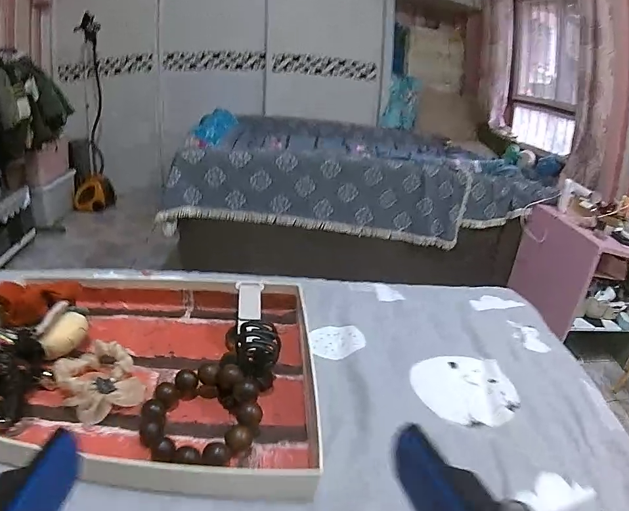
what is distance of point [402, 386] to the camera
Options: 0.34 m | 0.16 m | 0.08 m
0.34 m
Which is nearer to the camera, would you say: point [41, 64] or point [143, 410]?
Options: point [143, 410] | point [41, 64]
point [143, 410]
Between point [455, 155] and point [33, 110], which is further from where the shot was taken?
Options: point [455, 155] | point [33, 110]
point [455, 155]
